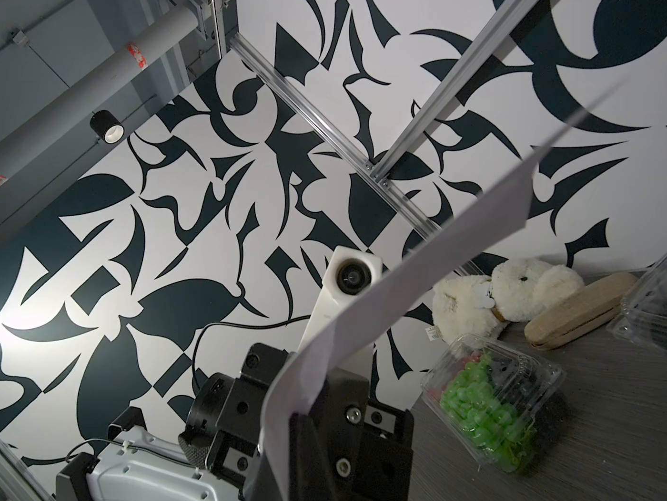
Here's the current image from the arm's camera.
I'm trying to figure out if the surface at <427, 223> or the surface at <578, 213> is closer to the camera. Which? the surface at <578, 213>
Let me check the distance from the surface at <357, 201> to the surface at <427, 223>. roughly 192 mm
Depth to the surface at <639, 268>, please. roughly 594 mm
